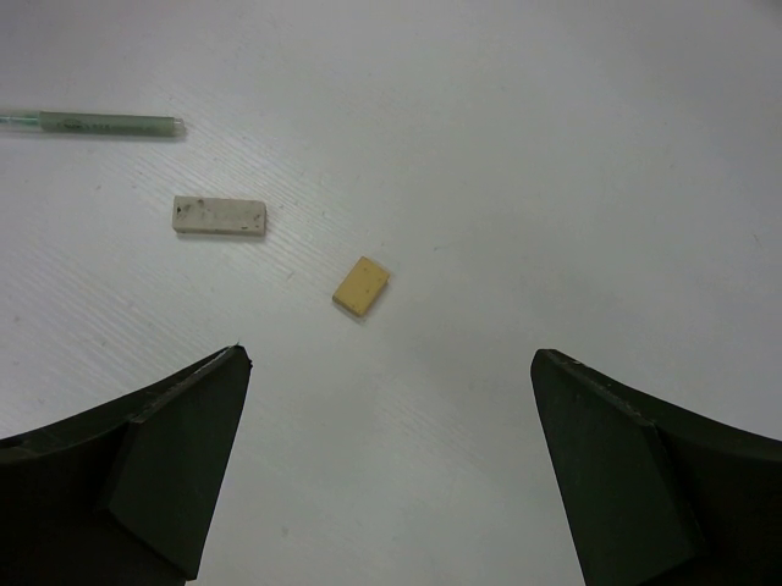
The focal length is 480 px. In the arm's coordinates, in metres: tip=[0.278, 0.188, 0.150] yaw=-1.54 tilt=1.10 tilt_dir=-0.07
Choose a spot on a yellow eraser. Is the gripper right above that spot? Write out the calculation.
Yellow eraser: pixel (364, 281)
Where the gripper would land: (342, 382)
Offset right in the picture ≈ 0.011 m
Offset up in the picture ≈ 0.061 m
Picture right, in the arm's axes = (cos(yaw), sin(yaw)) = (cos(-1.54), sin(-1.54)) = (0.031, -1.000)
Picture up, in the arm's axes = (-sin(yaw), cos(yaw)) = (1.000, 0.031)
Move = offset right * picture right + offset up * picture up = 0.011 * (0.031, -1.000) + 0.061 * (1.000, 0.031) = (0.061, -0.009) m
New position = tip + move = (0.278, 0.188) + (0.061, -0.009) = (0.339, 0.179) m
Distance to move = sqrt(0.061^2 + (-0.009)^2) = 0.062 m
Lined up (within 0.02 m)? 0.062 >= 0.02, so no
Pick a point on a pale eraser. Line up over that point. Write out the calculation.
Pale eraser: pixel (197, 214)
Where the gripper would land: (342, 382)
Offset right in the picture ≈ -0.090 m
Offset up in the picture ≈ 0.098 m
Picture right, in the arm's axes = (cos(yaw), sin(yaw)) = (cos(-1.54), sin(-1.54)) = (0.031, -1.000)
Picture up, in the arm's axes = (-sin(yaw), cos(yaw)) = (1.000, 0.031)
Move = offset right * picture right + offset up * picture up = -0.090 * (0.031, -1.000) + 0.098 * (1.000, 0.031) = (0.095, 0.093) m
New position = tip + move = (0.278, 0.188) + (0.095, 0.093) = (0.373, 0.281) m
Distance to move = sqrt(0.095^2 + 0.093^2) = 0.133 m
Lined up before the move (within 0.02 m)? 0.133 >= 0.02, so no
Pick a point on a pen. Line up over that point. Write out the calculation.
Pen: pixel (120, 125)
Where the gripper would land: (342, 382)
Offset right in the picture ≈ -0.143 m
Offset up in the picture ≈ 0.156 m
Picture right, in the arm's axes = (cos(yaw), sin(yaw)) = (cos(-1.54), sin(-1.54)) = (0.031, -1.000)
Picture up, in the arm's axes = (-sin(yaw), cos(yaw)) = (1.000, 0.031)
Move = offset right * picture right + offset up * picture up = -0.143 * (0.031, -1.000) + 0.156 * (1.000, 0.031) = (0.152, 0.148) m
New position = tip + move = (0.278, 0.188) + (0.152, 0.148) = (0.430, 0.336) m
Distance to move = sqrt(0.152^2 + 0.148^2) = 0.212 m
Lined up before the move (within 0.02 m)? 0.212 >= 0.02, so no
